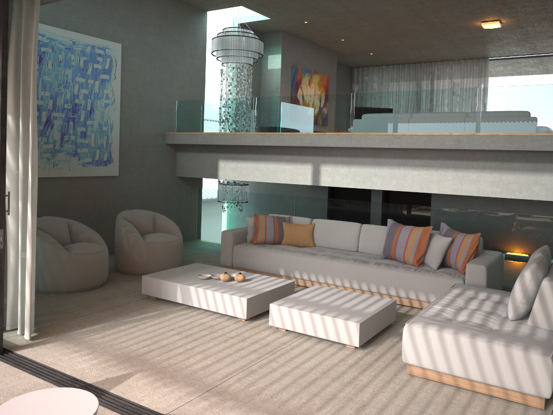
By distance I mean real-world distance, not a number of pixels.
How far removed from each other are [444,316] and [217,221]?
18.8 ft

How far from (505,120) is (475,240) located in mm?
1564

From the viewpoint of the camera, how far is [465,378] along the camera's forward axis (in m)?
3.67

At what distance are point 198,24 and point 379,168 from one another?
459 centimetres

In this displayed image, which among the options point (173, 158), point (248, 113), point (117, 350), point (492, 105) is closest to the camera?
point (117, 350)

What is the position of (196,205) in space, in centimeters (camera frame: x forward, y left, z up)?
(959, 150, 4)

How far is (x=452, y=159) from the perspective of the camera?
21.2ft

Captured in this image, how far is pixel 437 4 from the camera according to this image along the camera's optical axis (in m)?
8.46

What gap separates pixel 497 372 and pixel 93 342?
3.16 meters

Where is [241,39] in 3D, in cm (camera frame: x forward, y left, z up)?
(913, 63, 308)

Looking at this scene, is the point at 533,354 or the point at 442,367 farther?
the point at 442,367

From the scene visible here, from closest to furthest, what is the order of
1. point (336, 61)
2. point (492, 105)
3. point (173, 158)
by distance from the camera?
point (492, 105)
point (173, 158)
point (336, 61)

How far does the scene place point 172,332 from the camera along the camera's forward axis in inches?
185

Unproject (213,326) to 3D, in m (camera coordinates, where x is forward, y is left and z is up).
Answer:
(4.88, 0.59, -1.11)

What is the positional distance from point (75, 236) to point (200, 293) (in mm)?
2109

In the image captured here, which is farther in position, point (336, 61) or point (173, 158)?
point (336, 61)

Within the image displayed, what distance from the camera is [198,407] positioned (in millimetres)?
3360

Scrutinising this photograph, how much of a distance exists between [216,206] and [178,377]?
563cm

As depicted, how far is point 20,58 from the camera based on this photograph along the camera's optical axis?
4357 mm

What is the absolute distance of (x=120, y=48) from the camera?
7734 mm

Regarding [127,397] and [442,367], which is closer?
[127,397]

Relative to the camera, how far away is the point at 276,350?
4.34 m

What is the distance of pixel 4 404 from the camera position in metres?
2.55
